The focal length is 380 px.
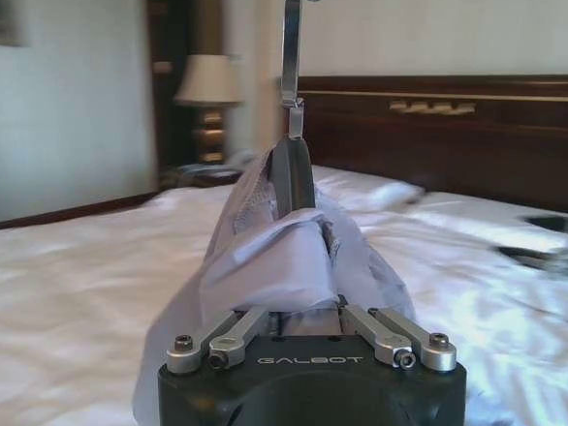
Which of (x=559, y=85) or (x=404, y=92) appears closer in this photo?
(x=559, y=85)

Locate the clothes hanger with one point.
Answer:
[293, 171]

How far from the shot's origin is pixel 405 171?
2.005 m

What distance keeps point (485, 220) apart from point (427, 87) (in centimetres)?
74.6

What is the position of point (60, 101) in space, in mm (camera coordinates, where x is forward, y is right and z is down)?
(3103, -1842, -924)

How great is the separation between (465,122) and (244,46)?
160.0 cm

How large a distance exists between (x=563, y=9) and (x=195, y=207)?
1.653m

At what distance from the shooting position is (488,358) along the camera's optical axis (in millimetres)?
735

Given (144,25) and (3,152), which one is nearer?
(3,152)

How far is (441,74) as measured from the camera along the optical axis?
5.981 feet

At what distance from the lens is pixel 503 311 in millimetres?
871

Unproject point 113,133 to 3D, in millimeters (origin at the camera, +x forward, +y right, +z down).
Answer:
(3485, -1567, -737)

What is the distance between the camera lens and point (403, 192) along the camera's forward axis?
1935mm

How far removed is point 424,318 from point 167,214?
1.190 m

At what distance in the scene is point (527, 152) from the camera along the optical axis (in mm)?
1617

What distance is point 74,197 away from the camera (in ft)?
10.985

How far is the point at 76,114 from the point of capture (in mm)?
3215

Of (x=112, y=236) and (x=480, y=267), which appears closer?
(x=480, y=267)
